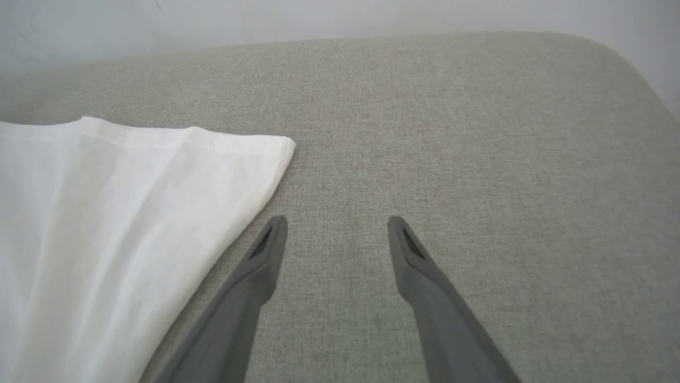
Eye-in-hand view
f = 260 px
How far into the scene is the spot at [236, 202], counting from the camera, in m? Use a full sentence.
Looking through the camera, the spot at [236, 202] is about 0.16 metres away.
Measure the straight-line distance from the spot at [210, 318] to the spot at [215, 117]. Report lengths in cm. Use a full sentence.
The direct distance between the spot at [210, 318] and the spot at [215, 117] works out to 19 centimetres.
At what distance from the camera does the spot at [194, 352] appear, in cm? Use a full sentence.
The depth of the spot at [194, 352] is 6 centimetres.
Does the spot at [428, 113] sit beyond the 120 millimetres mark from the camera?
yes
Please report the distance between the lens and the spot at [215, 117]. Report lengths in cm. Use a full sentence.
The spot at [215, 117] sits 21 centimetres from the camera.
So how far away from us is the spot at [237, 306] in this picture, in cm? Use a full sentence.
The distance from the camera to the spot at [237, 306] is 7 centimetres.
